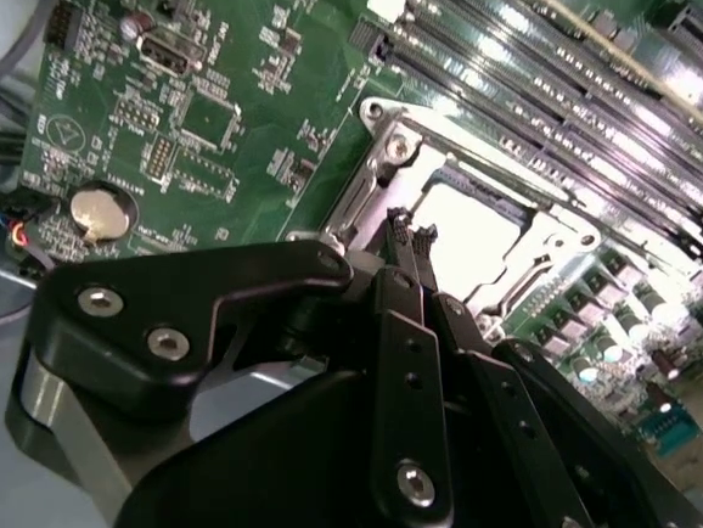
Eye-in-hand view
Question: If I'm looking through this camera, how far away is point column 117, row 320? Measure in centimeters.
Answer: 7.2 cm

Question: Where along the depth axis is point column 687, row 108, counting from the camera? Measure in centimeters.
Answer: 15.3 cm

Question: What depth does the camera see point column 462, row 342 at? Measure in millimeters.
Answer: 112 mm

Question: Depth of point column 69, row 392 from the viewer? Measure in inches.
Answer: 2.8 in

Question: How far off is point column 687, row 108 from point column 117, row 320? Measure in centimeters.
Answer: 17.5 cm

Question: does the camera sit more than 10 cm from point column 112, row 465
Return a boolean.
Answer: false

